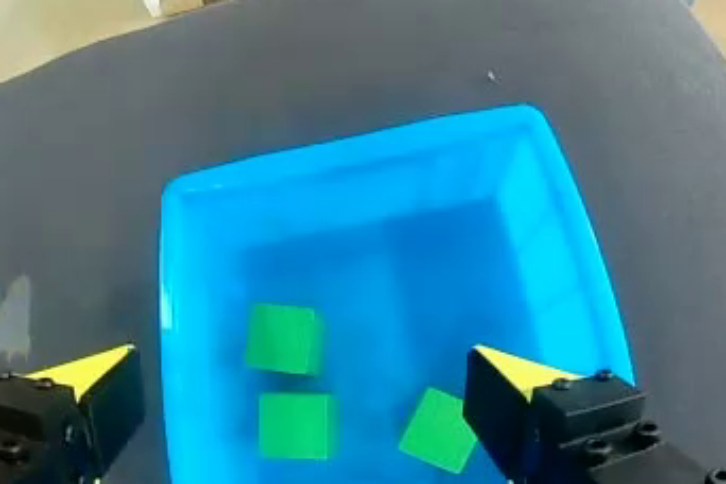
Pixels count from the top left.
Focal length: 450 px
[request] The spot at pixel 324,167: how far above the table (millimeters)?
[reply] 67 millimetres
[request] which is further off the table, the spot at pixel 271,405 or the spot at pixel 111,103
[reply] the spot at pixel 271,405
